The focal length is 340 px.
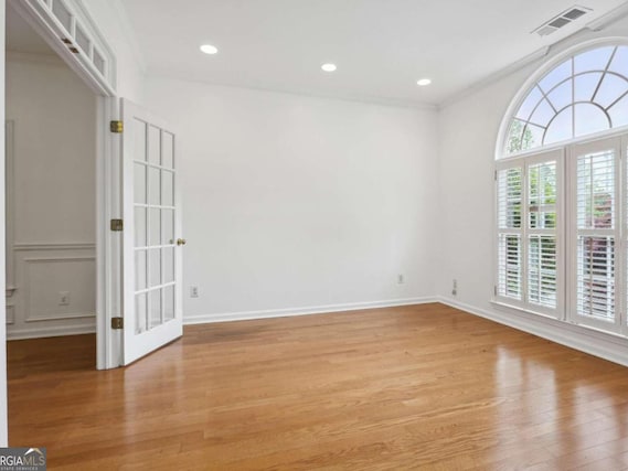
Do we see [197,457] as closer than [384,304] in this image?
Yes

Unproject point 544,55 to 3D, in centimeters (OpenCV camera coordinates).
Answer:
(222, -173, 313)

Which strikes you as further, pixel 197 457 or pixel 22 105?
pixel 22 105

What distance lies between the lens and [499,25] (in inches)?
107

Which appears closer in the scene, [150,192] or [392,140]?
[150,192]

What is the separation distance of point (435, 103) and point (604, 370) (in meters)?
3.52

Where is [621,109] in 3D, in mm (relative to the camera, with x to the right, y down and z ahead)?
(2471, -1008, 2580)

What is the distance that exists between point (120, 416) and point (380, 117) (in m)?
4.03

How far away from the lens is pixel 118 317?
2.70 meters

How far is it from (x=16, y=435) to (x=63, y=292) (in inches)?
79.1

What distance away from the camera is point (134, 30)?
2.90m

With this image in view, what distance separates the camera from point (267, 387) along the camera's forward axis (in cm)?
229

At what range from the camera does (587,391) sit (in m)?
2.13

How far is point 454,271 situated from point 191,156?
139 inches

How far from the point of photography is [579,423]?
1790mm

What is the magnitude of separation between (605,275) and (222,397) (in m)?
3.09

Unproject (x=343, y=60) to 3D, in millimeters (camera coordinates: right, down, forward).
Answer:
(303, -1746, 3331)

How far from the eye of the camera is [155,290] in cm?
307

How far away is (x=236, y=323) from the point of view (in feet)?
12.4

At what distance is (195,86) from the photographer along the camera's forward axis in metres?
3.77

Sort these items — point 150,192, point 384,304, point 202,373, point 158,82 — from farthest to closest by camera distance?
point 384,304
point 158,82
point 150,192
point 202,373

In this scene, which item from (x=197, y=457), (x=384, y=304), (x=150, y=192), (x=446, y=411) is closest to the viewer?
(x=197, y=457)

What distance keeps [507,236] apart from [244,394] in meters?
3.07
